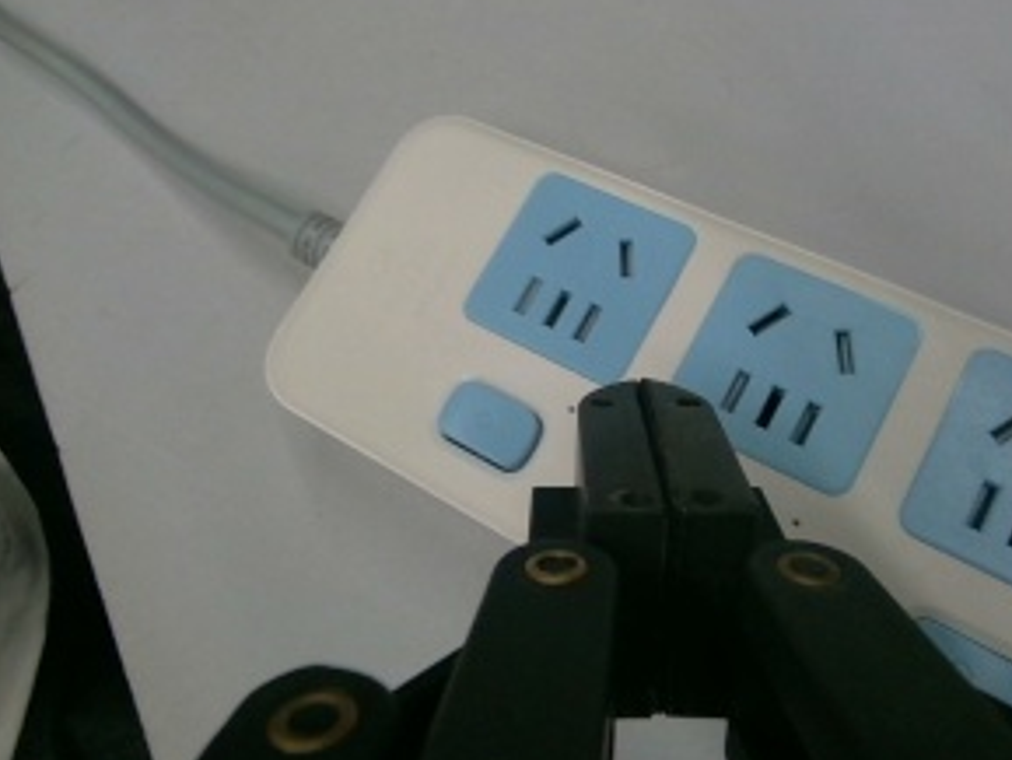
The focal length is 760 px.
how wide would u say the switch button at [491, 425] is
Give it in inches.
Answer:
Probably around 0.5 inches.
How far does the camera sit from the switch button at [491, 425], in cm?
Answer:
13.7 centimeters or so.
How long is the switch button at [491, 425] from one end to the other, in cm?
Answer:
It measures roughly 1.9 centimeters.
